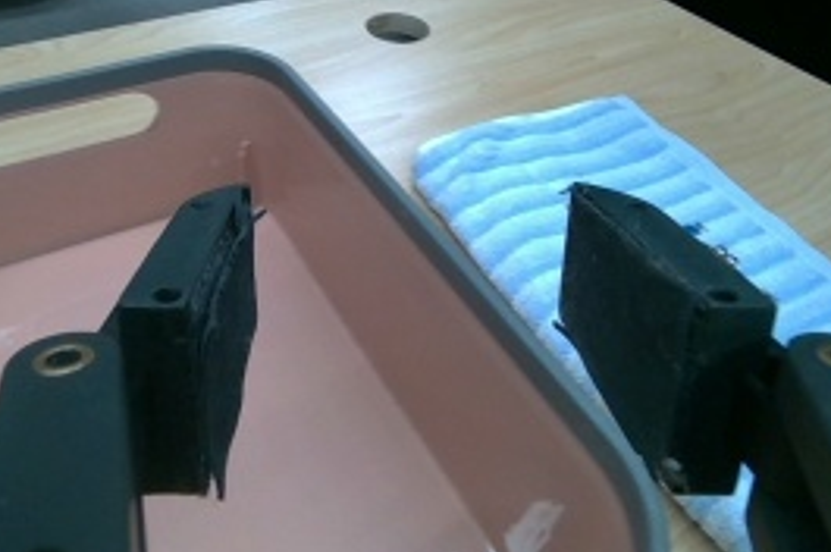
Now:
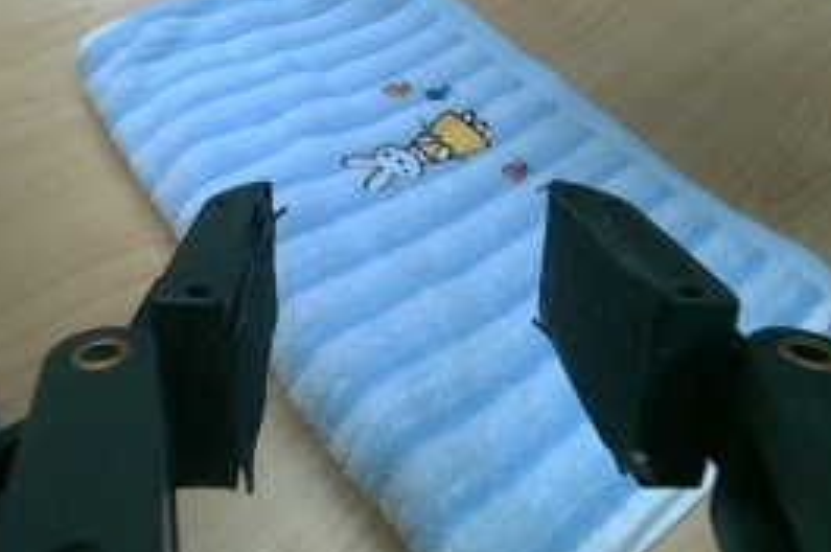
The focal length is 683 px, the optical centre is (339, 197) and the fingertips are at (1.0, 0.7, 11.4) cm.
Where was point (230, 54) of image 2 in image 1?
[530, 174]
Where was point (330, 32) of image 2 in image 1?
[601, 167]
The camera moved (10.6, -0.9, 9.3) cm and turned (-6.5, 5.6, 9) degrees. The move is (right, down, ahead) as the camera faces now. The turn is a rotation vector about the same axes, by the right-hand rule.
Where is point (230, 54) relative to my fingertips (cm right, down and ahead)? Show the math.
In image 1: (530, 174)
Lens distortion: small
With the camera's turn undone = (530, 174) rotated by (6.5, -5.6, -9) degrees = (450, 73)
Parallax in x = 450 - 230 = 220 px
Pixels from centre = 450 - 339 = 111 px
Depth = (focal length * move right - pixels from centre * move ahead) / parallax = (683 * 10.6 - 111 * 9.3) / 220 = (7239.8 - 1032.3) / 220 = 6207.5 / 220 = 28.2 cm
Right of the camera = (x - centre x) * depth / focal length = (230 - 339) * 28.2 / 683 = -4.5 cm
Down from the camera = (y - centre y) * depth / focal length = (54 - 197) * 28.2 / 683 = -5.9 cm
Offset = (right, down, depth) - fingertips = (-4.5, -5.9, 28.2) - (1.0, 0.7, 11.4) = (-5.5, -6.6, 16.8) cm
Between the fingers? no
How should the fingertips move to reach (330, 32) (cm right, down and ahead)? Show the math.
In image 1: (601, 167)
Lens distortion: small
With the camera's turn undone = (601, 167) rotated by (6.5, -5.6, -9) degrees = (517, 56)
Parallax in x = 517 - 330 = 187 px
Pixels from centre = 517 - 339 = 178 px
Depth = (focal length * move right - pixels from centre * move ahead) / parallax = (683 * 10.6 - 178 * 9.3) / 187 = (7239.8 - 1655.4) / 187 = 5584.4 / 187 = 29.9 cm
Right of the camera = (x - centre x) * depth / focal length = (330 - 339) * 29.9 / 683 = -0.4 cm
Down from the camera = (y - centre y) * depth / focal length = (32 - 197) * 29.9 / 683 = -7.2 cm
Offset = (right, down, depth) - fingertips = (-0.4, -7.2, 29.9) - (1.0, 0.7, 11.4) = (-1.4, -7.9, 18.5) cm
Between the fingers? no
